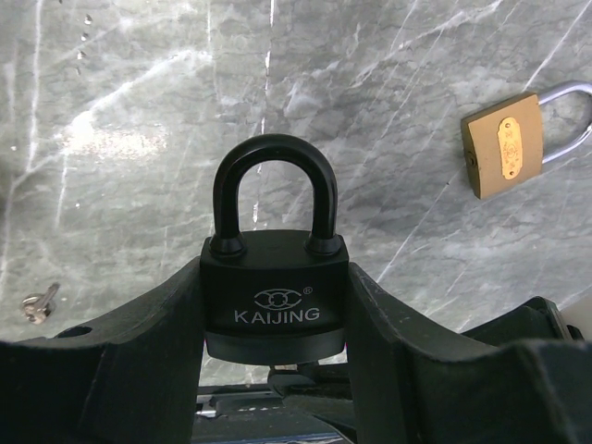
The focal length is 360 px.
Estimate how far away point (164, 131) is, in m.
0.236
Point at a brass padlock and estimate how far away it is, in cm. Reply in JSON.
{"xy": [502, 134], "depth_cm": 25.4}
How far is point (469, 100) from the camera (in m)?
0.255
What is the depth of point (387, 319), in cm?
8.6
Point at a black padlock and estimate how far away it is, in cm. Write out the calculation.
Location: (274, 282)
Edge pixels: (274, 134), (274, 364)
Apparent span = 364 − 134 = 230 px
True span ≈ 8.3 cm
Distance = focal length × true span / apparent span = 360 × 8.3 / 230 = 13.0 cm
